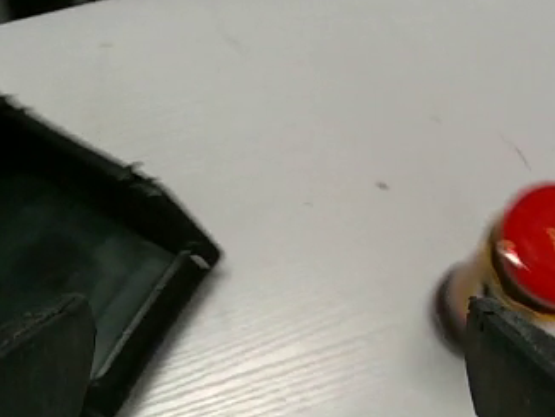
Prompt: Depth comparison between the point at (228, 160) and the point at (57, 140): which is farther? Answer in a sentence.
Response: It's the point at (228, 160).

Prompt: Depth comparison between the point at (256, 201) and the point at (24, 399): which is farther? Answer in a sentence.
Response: It's the point at (256, 201).

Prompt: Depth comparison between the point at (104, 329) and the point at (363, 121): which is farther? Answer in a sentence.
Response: It's the point at (363, 121).

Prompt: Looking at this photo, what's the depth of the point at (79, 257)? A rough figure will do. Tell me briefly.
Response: 44 centimetres from the camera.

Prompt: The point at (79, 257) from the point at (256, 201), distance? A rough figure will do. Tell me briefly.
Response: Roughly 12 centimetres.

